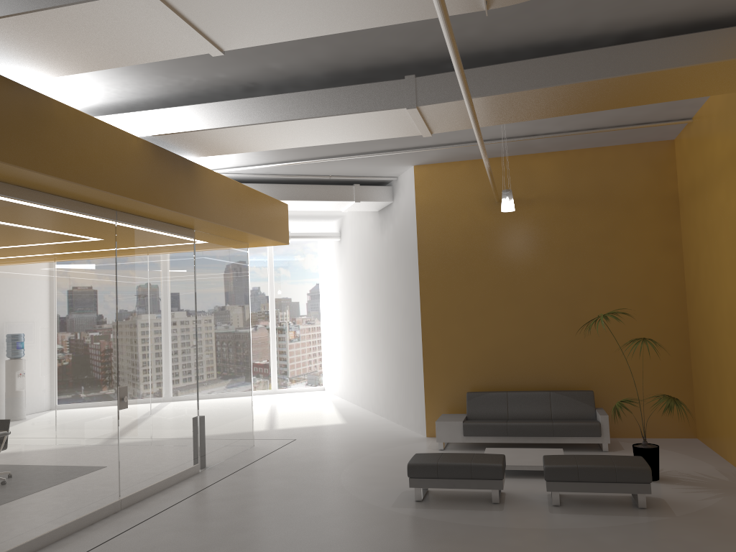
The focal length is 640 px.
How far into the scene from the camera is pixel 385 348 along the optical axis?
12.4 metres

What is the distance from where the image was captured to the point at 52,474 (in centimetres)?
598

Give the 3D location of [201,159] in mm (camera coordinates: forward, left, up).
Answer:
(9782, 2554, 1782)

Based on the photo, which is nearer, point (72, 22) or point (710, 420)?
point (72, 22)

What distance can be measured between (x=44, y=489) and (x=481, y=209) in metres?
7.28

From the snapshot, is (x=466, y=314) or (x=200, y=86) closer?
(x=200, y=86)

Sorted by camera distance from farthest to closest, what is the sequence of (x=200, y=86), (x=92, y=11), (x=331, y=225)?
(x=331, y=225) > (x=200, y=86) > (x=92, y=11)

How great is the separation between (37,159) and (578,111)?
5235mm

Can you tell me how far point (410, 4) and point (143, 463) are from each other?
5778 millimetres

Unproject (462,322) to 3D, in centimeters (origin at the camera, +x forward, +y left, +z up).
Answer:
(1036, -154, -75)

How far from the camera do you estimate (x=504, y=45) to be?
239 inches

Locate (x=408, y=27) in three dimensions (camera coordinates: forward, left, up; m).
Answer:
(5.62, -0.36, 2.19)

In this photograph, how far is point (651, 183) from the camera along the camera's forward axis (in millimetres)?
9772

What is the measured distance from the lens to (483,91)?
6096 mm

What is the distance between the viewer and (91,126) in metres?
6.03

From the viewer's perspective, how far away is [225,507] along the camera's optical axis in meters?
6.87

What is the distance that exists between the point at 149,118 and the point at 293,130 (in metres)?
1.60

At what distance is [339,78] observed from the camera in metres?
6.74

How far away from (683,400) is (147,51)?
8634 mm

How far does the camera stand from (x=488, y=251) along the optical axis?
10.3m

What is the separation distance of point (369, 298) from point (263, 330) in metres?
5.32

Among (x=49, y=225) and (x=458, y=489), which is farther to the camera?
(x=458, y=489)

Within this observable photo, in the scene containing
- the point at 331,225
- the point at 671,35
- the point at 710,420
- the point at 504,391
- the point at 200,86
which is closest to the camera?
the point at 671,35
